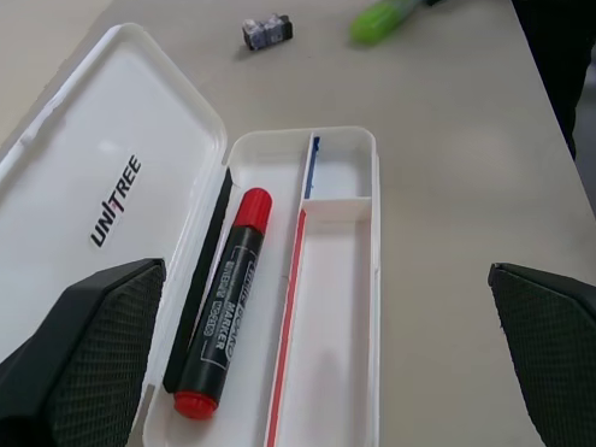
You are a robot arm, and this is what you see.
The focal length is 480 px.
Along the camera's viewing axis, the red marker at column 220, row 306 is 22.2 centimetres out.
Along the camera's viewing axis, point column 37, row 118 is 17.4 centimetres out.
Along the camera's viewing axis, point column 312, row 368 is 20.4 centimetres out.
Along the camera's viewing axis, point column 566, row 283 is 8.1 centimetres out.
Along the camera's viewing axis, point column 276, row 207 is 27.5 centimetres out.
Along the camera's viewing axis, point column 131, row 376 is 8.0 centimetres out.
